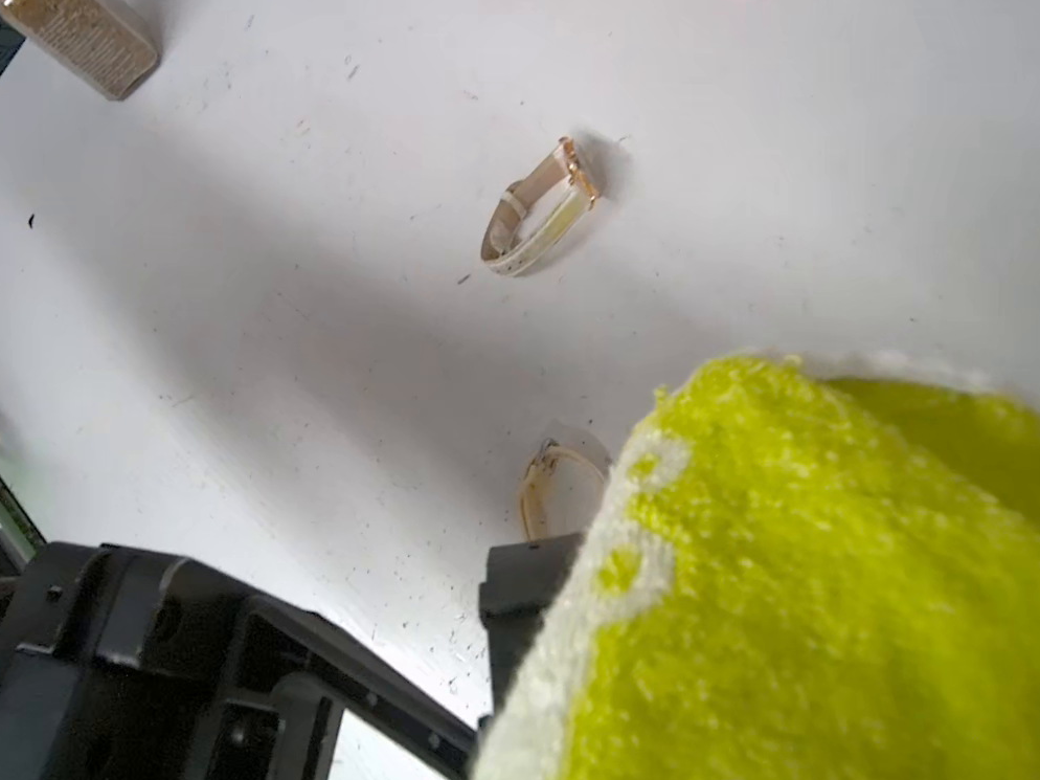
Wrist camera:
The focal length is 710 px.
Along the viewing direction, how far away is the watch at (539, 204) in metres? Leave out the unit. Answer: 0.383
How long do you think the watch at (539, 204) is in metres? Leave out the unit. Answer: 0.070
